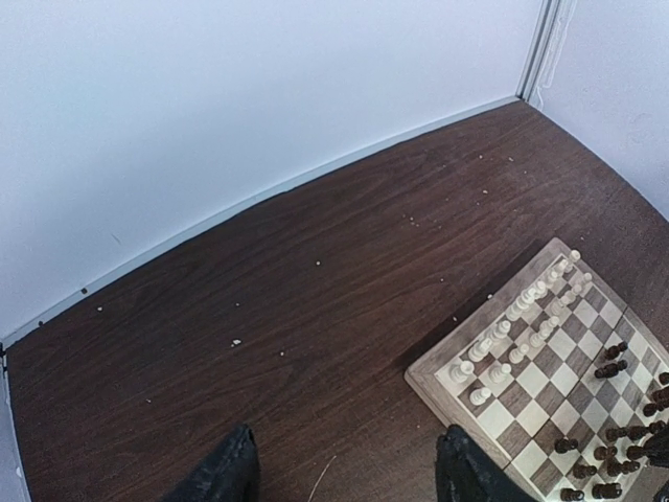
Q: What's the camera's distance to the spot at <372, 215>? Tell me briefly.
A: Maybe 47.9 centimetres.
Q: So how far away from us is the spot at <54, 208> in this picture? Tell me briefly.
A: Looks like 33.1 centimetres.
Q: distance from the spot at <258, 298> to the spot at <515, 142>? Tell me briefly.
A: Straight line: 52.9 centimetres.
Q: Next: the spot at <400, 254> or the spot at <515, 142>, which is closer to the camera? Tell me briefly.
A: I'd say the spot at <400, 254>.
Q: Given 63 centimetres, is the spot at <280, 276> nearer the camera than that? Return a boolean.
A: True
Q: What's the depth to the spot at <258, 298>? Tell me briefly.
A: The camera is 41.0 centimetres from the spot at <258, 298>.
